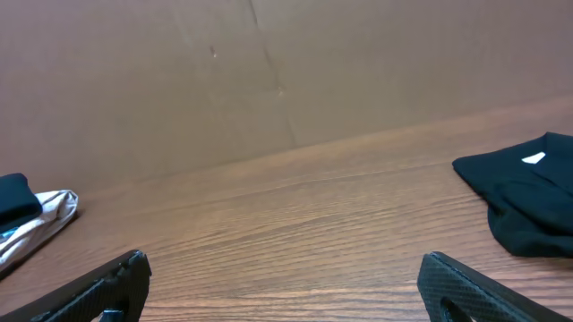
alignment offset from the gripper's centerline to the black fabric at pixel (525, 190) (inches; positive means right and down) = [10.1, 3.4]
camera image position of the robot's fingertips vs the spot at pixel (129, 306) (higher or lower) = higher
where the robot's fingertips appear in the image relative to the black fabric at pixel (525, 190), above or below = below
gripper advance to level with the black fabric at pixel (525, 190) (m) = 0.196
